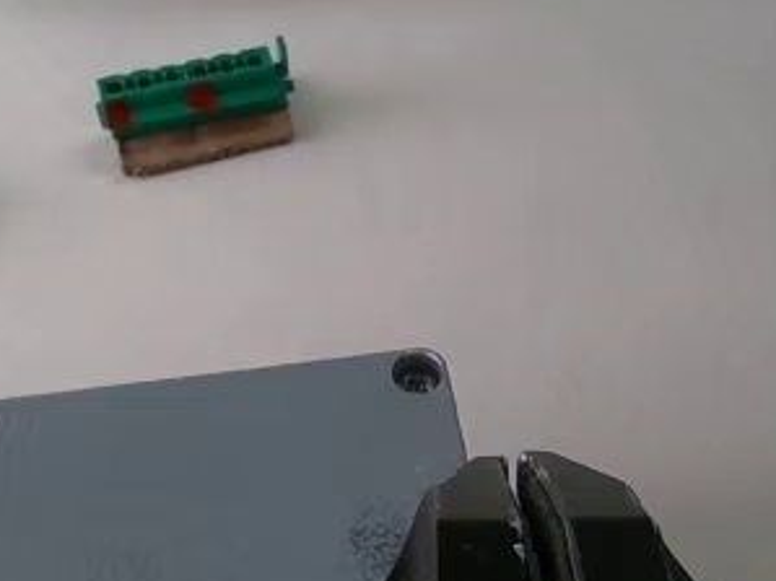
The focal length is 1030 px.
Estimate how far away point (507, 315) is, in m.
0.234
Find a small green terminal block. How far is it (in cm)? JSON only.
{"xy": [216, 107], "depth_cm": 25.5}
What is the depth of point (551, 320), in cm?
23.3
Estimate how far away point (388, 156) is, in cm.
26.1
